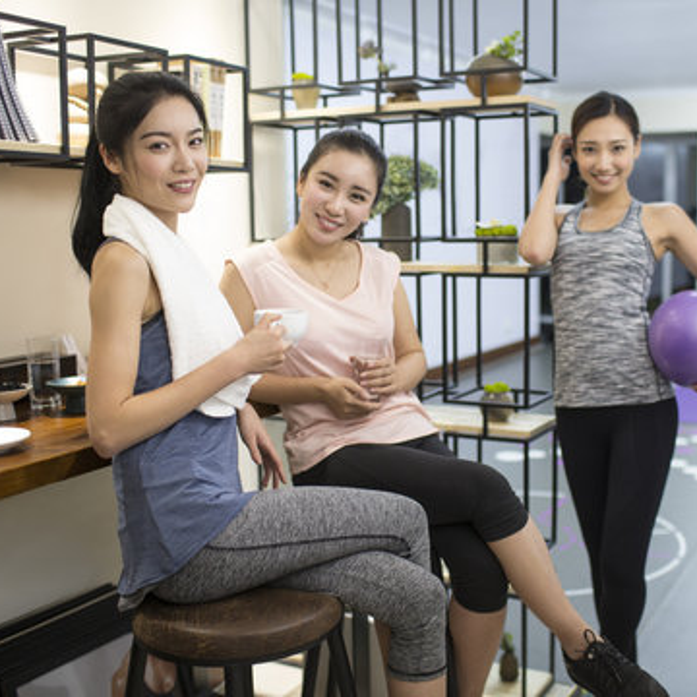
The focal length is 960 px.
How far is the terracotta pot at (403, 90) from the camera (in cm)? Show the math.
Edge pixels: (386, 90), (420, 88)
Real size ≈ 10.0 cm
Apparent size = √((420 − 386)² + (90 − 88)²) = 34 px
Depth = focal length × real size / apparent size = 960 × 10.0 / 34 = 282.4 cm
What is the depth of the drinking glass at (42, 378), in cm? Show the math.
Edge pixels: (45, 336), (41, 412)
Real size ≈ 15.2 cm
Apparent size = √((45 − 41)² + (412 − 336)²) = 76 px
Depth = focal length × real size / apparent size = 960 × 15.2 / 76 = 192.0 cm
